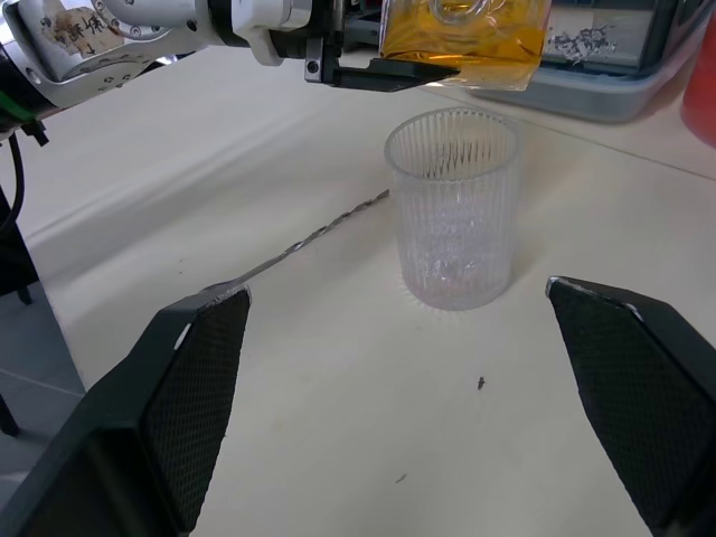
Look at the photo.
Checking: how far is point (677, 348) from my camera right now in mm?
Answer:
It's 66 millimetres away.
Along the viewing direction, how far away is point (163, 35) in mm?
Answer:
Looks like 259 millimetres.
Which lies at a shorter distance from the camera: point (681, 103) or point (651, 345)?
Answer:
Pretty sure it's point (651, 345).
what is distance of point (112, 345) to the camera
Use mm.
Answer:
Point (112, 345) sits about 276 millimetres away.
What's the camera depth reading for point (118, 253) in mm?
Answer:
Point (118, 253) sits about 346 millimetres away.
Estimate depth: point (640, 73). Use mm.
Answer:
Its depth is about 338 millimetres.
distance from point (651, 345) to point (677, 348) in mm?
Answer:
Roughly 3 millimetres in a straight line.
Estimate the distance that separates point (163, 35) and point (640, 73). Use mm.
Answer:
My estimate is 345 millimetres.
